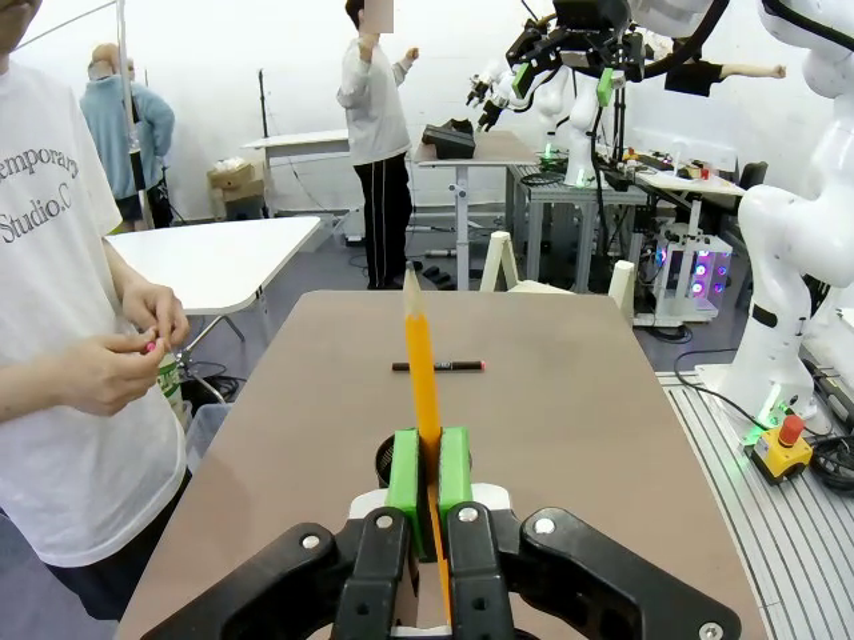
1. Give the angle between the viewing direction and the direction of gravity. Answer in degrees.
61°
